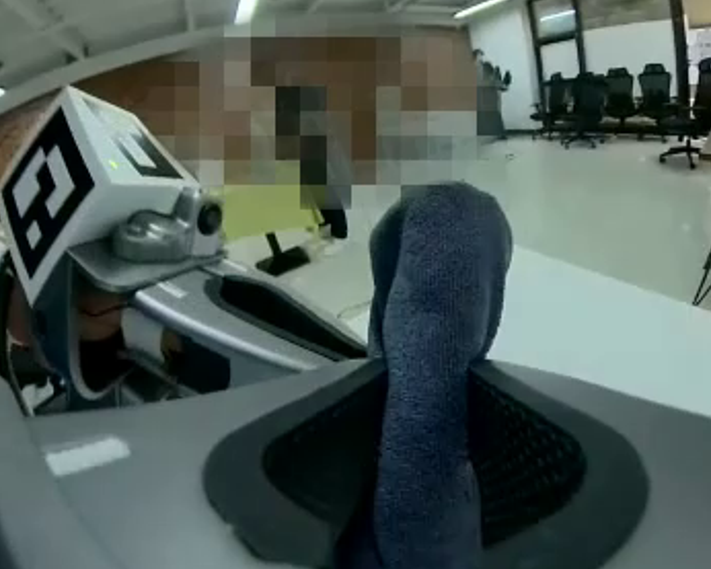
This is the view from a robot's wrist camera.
Depth estimate for the dark blue cloth, please. I need it in metres.
0.094m
What's the camera's distance to the spot at (578,415) (metres)?
0.067m
